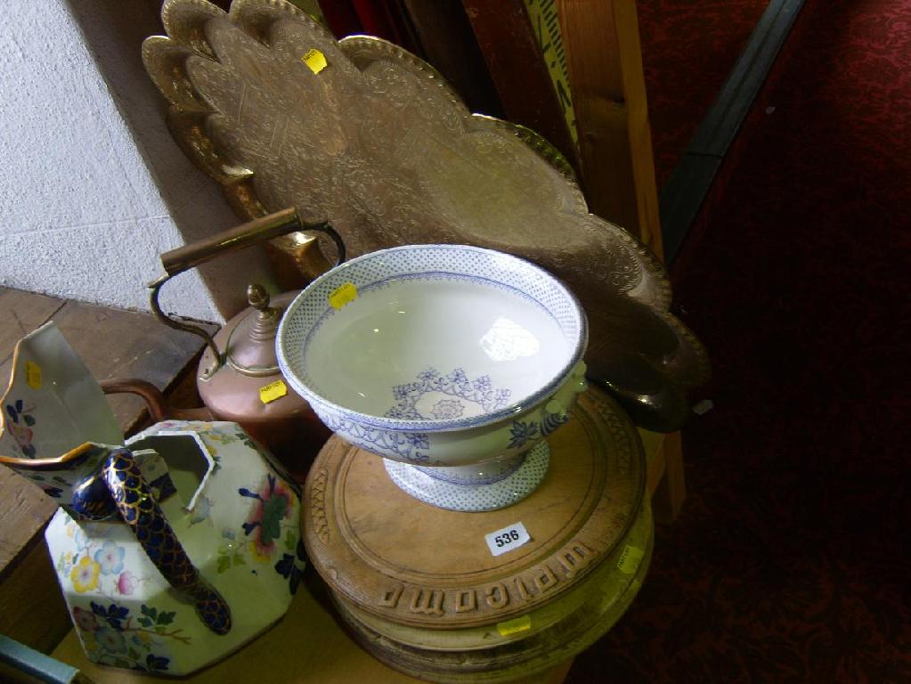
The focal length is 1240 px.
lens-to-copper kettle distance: 112.7 cm
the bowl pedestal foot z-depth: 102.2 cm
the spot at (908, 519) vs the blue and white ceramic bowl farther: The spot at (908, 519)
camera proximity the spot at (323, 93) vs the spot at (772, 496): The spot at (323, 93)
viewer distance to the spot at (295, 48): 101.5 cm
